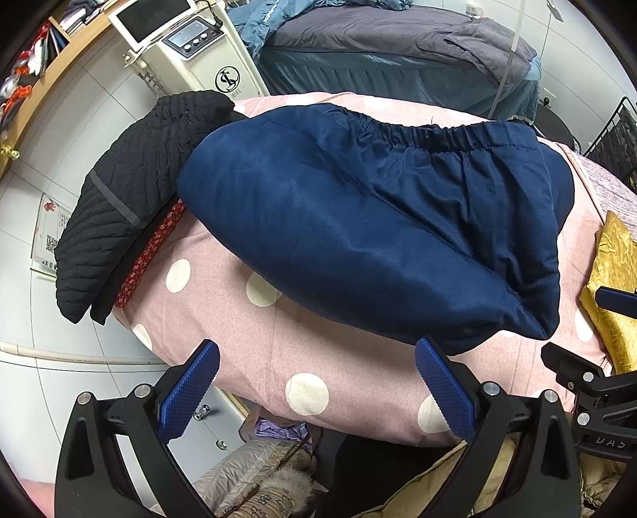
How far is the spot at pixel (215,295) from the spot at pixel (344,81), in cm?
116.1 cm.
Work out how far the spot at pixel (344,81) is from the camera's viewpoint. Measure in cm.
94.4 cm.
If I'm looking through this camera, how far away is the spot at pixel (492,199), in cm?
14.9 cm.
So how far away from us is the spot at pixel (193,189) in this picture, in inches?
8.4 in.
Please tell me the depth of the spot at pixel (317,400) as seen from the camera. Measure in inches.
13.0 in.
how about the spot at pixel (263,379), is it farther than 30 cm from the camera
Yes.
